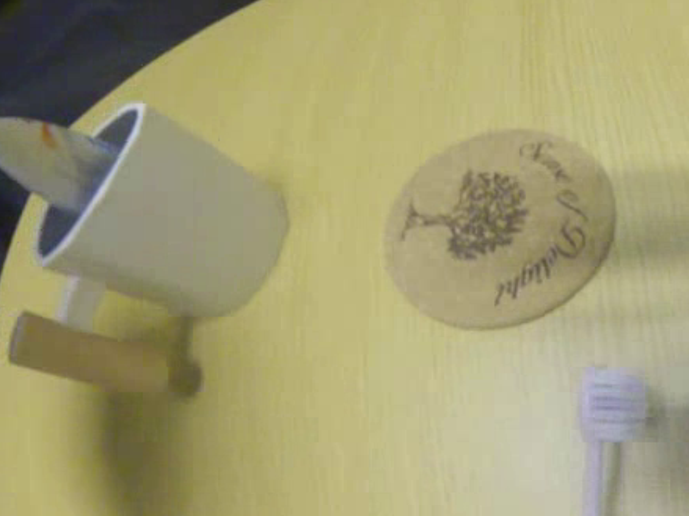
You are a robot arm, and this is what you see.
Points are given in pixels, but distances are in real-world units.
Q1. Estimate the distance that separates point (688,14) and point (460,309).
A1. It comes to 26.5 cm.

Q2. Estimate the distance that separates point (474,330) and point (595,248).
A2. It comes to 6.9 cm.

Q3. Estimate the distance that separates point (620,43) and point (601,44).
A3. It comes to 1.2 cm.

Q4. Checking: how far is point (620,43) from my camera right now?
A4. Maybe 26.0 cm.

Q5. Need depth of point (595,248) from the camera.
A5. Roughly 20.5 cm.

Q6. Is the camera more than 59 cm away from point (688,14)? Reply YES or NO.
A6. NO

